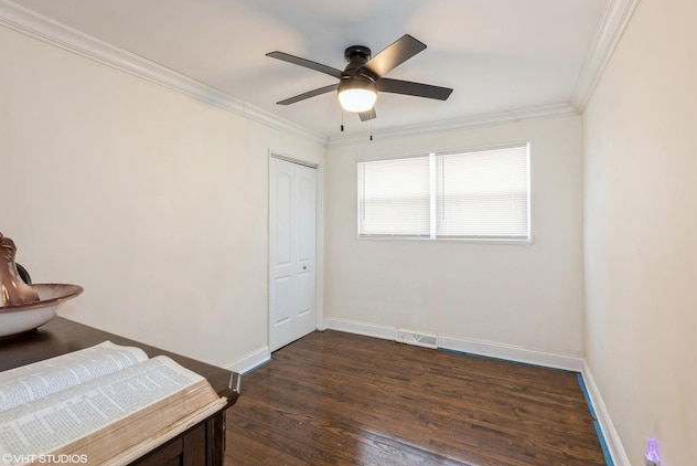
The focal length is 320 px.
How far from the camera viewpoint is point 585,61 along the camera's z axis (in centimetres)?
215

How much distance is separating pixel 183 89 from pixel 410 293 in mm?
2931

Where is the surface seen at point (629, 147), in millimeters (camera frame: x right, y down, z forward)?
(1418, -432, 1621)

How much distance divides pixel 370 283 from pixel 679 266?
9.82 feet

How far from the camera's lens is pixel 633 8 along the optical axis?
1513mm

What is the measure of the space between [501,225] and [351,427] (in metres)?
2.34

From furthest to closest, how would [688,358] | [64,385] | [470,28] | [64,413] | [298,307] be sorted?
[298,307], [470,28], [688,358], [64,385], [64,413]

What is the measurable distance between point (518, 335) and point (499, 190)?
1.45 metres

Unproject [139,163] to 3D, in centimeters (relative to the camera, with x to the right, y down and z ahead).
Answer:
(-144, -47, 222)

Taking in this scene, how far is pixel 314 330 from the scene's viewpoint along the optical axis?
4.11 metres

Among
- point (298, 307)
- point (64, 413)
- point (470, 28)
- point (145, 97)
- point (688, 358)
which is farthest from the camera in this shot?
point (298, 307)

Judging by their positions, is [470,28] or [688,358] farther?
[470,28]

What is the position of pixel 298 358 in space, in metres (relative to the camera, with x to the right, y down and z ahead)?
(-0.51, 1.28, 3.31)

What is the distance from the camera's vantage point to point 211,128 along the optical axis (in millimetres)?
2702

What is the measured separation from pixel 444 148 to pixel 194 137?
8.06 feet

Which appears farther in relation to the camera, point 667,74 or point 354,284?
point 354,284

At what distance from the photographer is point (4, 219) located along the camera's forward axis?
165 cm

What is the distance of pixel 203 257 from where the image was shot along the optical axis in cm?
266

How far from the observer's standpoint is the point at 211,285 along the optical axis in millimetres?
2730

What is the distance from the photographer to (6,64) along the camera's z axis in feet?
5.43

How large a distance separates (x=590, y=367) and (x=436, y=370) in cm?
124

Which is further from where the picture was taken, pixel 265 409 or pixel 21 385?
pixel 265 409

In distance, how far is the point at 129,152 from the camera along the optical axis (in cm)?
216
